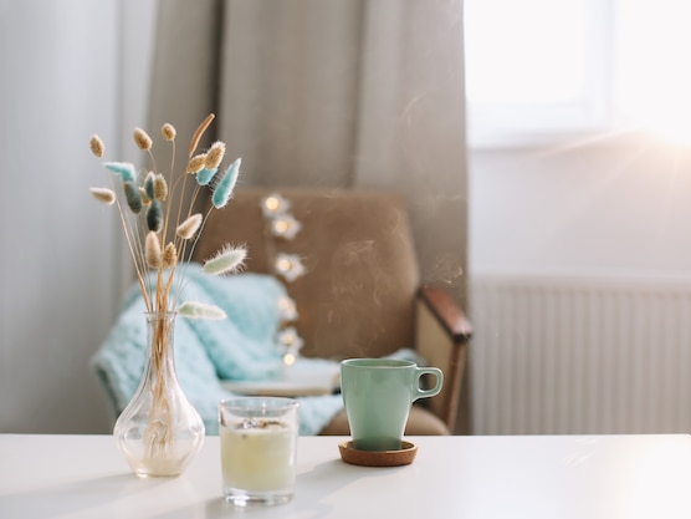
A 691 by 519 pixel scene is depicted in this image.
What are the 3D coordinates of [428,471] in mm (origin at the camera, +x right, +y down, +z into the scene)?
(70, 180, 828)

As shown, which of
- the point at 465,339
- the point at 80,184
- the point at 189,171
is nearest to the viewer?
the point at 189,171

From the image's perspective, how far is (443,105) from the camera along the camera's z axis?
216 centimetres

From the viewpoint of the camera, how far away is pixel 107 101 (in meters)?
2.20

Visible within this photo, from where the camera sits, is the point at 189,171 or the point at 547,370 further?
the point at 547,370

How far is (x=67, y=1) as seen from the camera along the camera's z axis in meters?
2.03

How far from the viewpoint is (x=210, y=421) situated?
1388 millimetres

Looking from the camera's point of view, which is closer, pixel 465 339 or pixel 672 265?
pixel 465 339

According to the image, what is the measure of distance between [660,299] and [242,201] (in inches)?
36.3

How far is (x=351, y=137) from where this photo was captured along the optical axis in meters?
2.20

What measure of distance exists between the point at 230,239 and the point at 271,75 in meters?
0.44

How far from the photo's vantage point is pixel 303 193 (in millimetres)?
2061

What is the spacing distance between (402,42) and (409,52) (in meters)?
0.03

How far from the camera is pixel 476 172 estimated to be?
2.25m

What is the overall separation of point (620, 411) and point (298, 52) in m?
1.07

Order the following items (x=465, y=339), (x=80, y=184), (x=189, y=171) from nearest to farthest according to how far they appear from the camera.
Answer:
(x=189, y=171) → (x=465, y=339) → (x=80, y=184)

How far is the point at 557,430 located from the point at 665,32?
0.92 metres

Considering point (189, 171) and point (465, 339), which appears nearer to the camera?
point (189, 171)

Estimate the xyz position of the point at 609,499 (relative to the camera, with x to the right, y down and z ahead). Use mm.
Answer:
(205, 186, 756)

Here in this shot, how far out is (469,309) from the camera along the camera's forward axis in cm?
217

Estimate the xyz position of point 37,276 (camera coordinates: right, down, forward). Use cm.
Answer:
(-62, 3, 193)

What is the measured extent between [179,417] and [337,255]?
1.19 metres

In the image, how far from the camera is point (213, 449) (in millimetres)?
916
